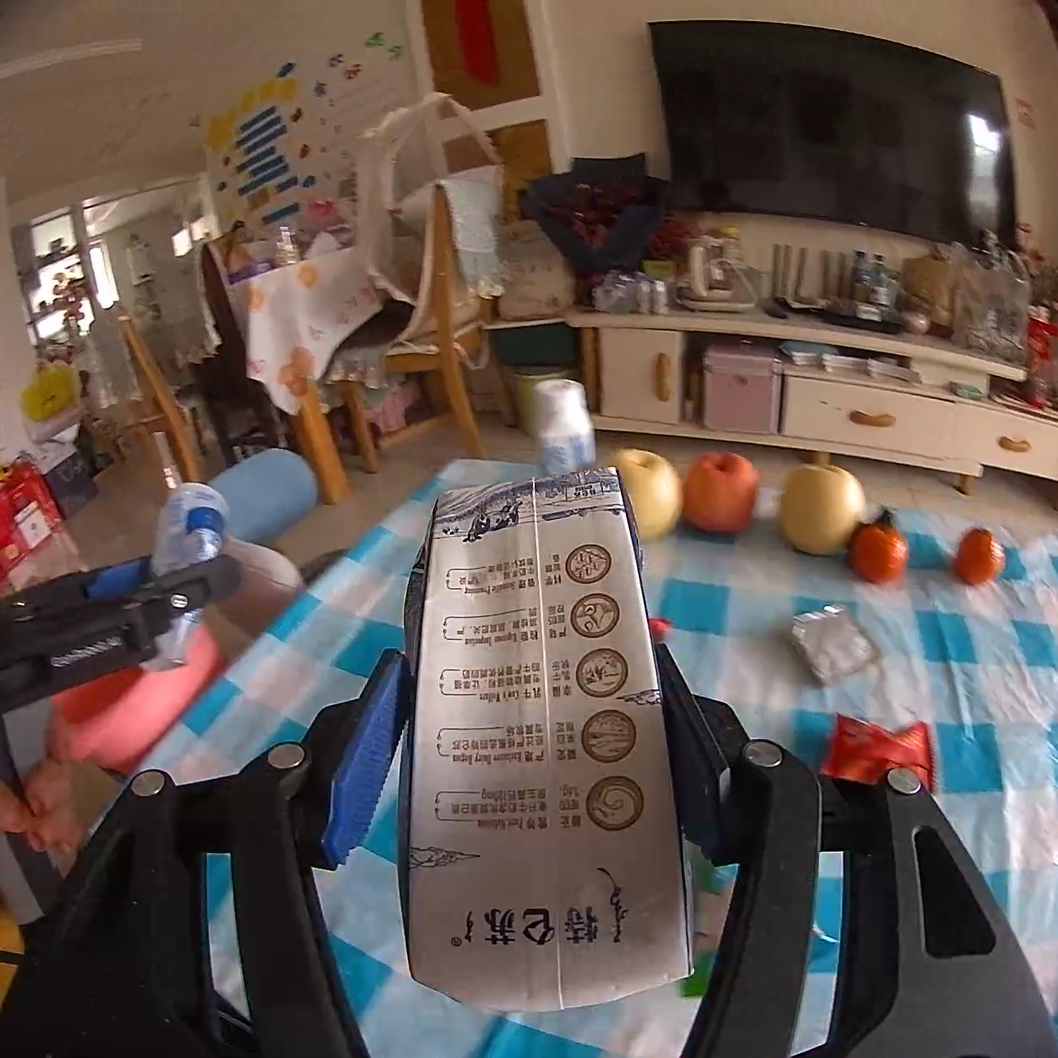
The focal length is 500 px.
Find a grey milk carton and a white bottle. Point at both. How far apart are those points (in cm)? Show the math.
Grey milk carton: pixel (541, 733), depth ~ 9.6 cm
White bottle: pixel (566, 428), depth ~ 42.7 cm
Offset across the image ~ 13.4 cm
Depth offset = 42.7 - 9.6 = 33.1 cm
Distance = sqrt(offset across the image**2 + depth offset**2) = sqrt(13.4**2 + 33.1**2) = 35.7 cm
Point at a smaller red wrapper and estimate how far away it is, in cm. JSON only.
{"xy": [879, 749], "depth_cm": 21.4}
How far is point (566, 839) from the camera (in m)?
0.080
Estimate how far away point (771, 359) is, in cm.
119.9
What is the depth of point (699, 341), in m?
1.340
